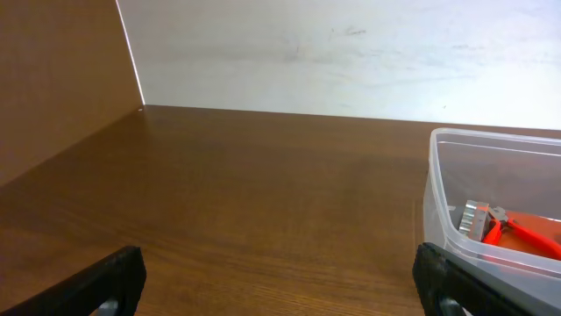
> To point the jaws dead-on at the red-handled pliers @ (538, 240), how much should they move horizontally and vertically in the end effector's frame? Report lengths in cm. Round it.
Move 26 cm right and 13 cm down.
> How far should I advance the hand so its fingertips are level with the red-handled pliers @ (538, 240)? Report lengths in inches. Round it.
About 6 in along the axis.
